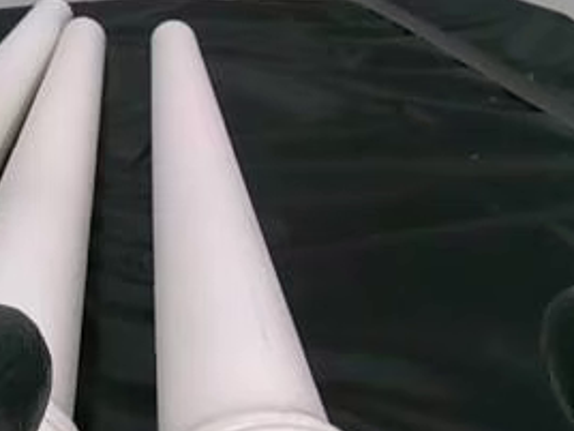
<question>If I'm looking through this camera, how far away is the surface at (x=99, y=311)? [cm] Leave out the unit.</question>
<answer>22.0</answer>
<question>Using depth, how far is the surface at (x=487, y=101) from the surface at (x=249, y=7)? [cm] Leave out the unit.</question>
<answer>17.9</answer>
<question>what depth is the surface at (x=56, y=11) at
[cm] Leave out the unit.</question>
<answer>44.4</answer>
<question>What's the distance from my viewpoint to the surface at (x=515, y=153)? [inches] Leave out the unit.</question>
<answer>13.1</answer>
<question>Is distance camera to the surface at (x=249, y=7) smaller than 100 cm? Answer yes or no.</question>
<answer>Yes.</answer>
